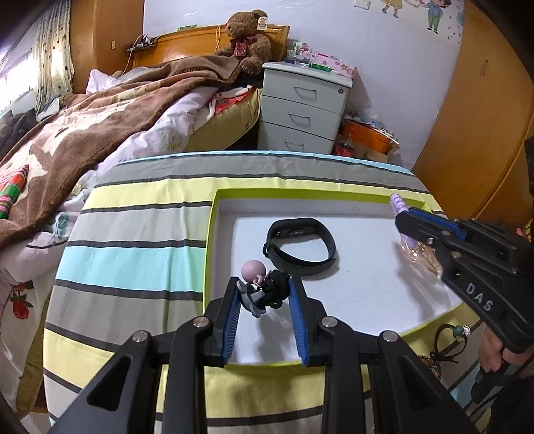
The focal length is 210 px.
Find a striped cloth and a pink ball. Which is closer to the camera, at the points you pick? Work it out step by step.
Striped cloth: pixel (130, 271), depth ≈ 15.8 cm
Pink ball: pixel (253, 268), depth ≈ 12.2 cm
Depths: 12.2 < 15.8
Closer to the camera: pink ball
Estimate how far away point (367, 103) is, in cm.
99.1
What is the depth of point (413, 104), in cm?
85.4
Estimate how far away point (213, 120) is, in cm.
66.7
